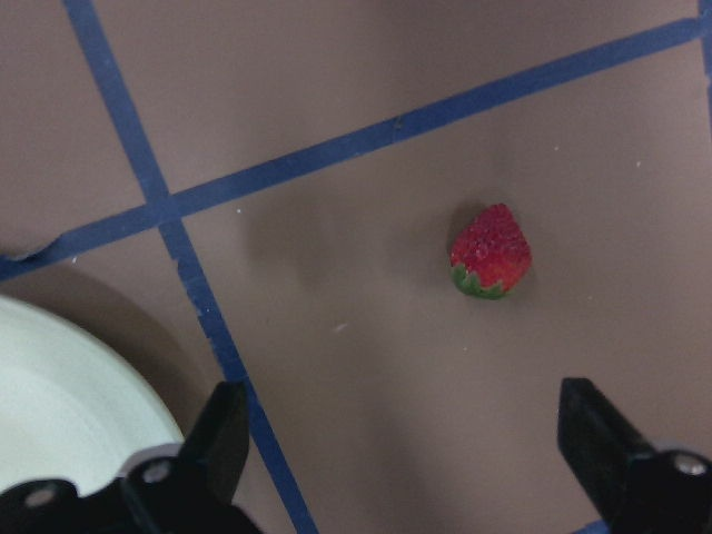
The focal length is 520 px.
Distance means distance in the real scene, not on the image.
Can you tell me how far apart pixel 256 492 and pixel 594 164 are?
215 millimetres

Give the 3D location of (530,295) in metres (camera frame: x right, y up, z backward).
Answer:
(0.076, -0.014, -0.239)

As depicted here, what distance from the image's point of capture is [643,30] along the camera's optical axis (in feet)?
0.695

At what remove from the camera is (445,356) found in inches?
9.51

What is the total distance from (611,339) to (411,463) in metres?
0.114

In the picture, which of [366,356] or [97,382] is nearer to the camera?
[97,382]

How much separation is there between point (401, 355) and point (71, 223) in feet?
0.483

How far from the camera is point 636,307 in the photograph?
0.248 m

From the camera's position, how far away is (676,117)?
8.84 inches

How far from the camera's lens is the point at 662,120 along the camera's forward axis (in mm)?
224

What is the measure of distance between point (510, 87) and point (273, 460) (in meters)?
0.195

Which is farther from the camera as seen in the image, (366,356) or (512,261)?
(366,356)

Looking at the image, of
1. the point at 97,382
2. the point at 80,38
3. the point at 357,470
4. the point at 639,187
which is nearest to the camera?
the point at 80,38

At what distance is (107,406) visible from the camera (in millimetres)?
212

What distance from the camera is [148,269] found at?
0.210 m

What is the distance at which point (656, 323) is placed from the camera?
25.2cm

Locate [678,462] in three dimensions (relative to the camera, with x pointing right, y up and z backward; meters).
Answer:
(0.059, -0.037, -0.098)

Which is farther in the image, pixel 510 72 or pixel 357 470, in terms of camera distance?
pixel 357 470

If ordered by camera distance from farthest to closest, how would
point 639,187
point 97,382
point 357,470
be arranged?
point 357,470, point 639,187, point 97,382

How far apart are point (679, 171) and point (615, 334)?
0.262 ft

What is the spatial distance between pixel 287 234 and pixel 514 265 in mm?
92

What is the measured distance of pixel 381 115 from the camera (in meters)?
0.207

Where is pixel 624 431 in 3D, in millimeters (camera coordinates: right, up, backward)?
(55, -35, -110)
